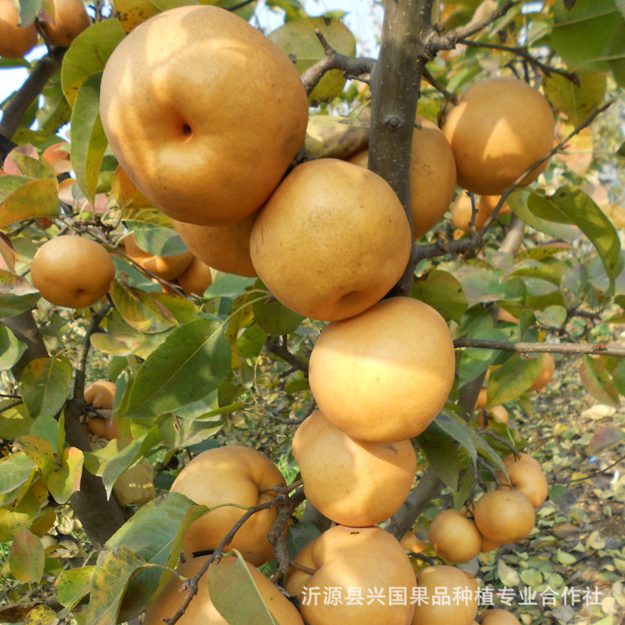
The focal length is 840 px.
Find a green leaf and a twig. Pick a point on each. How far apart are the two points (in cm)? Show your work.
Green leaf: pixel (87, 136), depth ≈ 45.8 cm
Twig: pixel (493, 216), depth ≈ 47.1 cm
Gap in the image plane ≈ 22.9 cm
Depth gap = 47.1 − 45.8 = 1.3 cm
Straight-line distance = √(gap in the image plane² + depth gap²) = √(22.9² + 1.3²) = 22.9 cm
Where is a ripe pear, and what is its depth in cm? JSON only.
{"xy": [203, 113], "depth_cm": 36.7}
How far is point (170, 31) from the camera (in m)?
0.363
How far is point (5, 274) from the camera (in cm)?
50.2
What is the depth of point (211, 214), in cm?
39.0
